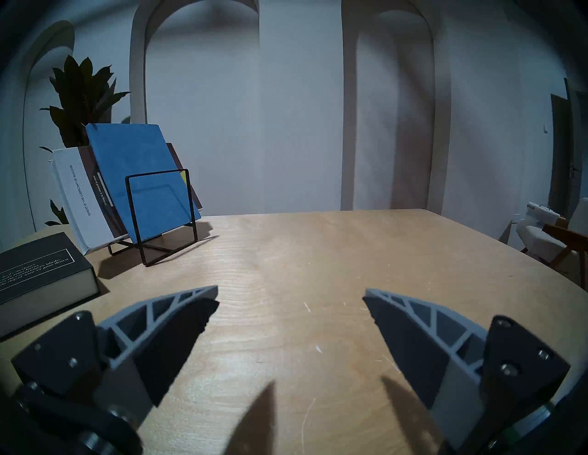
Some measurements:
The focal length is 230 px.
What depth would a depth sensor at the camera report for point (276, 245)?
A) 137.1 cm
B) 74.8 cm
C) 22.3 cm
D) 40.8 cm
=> D) 40.8 cm
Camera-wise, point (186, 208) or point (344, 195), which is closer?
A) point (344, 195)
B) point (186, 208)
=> B) point (186, 208)
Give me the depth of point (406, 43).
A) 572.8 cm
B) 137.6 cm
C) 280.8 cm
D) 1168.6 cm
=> B) 137.6 cm
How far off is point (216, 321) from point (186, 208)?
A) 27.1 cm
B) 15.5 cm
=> A) 27.1 cm
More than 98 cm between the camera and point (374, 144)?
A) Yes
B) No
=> A) Yes
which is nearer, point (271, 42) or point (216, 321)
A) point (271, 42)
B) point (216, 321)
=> B) point (216, 321)
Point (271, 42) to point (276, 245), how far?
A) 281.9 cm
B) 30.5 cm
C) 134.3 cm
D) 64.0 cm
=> C) 134.3 cm
